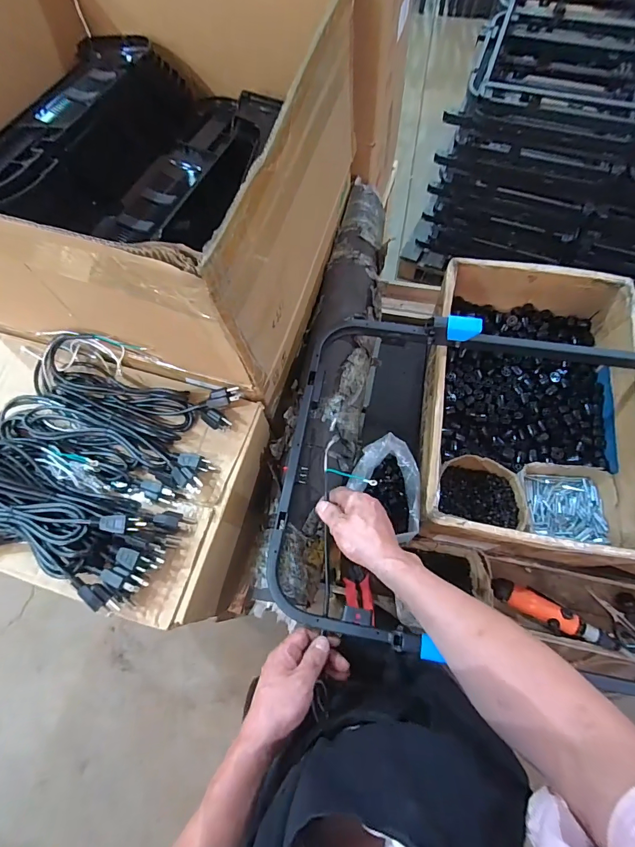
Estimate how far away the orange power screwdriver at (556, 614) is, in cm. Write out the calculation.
Opposite edges: (491, 579), (618, 650)
True size across the line of sight: about 26.0 cm
Size in pixels = sqrt((618 - 491)^2 + (650 - 579)^2) = 145 px
Focal length: about 410 px
Distance from the camera = focal length * true size / size in pixels = 410 * 26.0 / 145 = 73.5 cm
